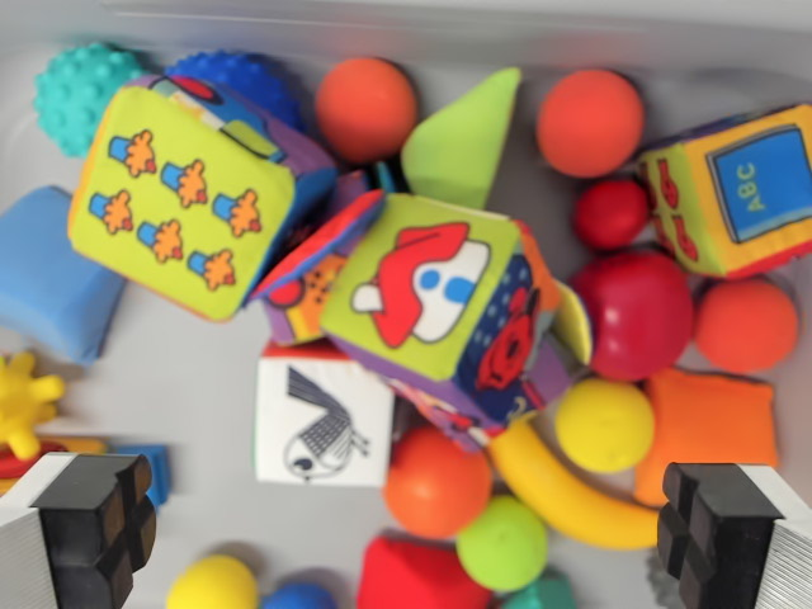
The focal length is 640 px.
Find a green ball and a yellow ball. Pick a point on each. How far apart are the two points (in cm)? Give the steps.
Green ball: at (504, 543), depth ≈ 41.2 cm
Yellow ball: at (605, 425), depth ≈ 39.5 cm
Difference in the image plane ≈ 9.9 cm
Depth difference = 41.2 - 39.5 = 1.7 cm
Straight-line distance = sqrt(difference in the image plane^2 + depth difference^2) = sqrt(9.9^2 + 1.7^2) = 10.0 cm
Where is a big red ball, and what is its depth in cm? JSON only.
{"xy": [641, 315], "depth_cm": 36.1}
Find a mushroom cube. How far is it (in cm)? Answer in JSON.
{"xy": [438, 311], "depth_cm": 26.8}
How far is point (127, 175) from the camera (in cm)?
26.1
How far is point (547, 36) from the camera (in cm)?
31.9
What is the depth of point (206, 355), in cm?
44.0
